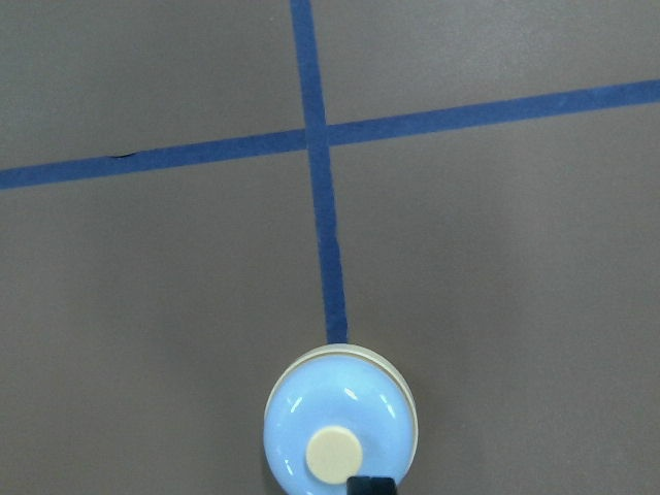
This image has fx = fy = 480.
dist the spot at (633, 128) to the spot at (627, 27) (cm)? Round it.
4 centimetres
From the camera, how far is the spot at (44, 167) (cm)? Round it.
23 centimetres
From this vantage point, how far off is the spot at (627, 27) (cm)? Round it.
20 centimetres
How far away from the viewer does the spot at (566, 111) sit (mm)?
205 millimetres
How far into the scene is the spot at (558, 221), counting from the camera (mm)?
203 millimetres
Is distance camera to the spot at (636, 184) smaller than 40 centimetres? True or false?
true
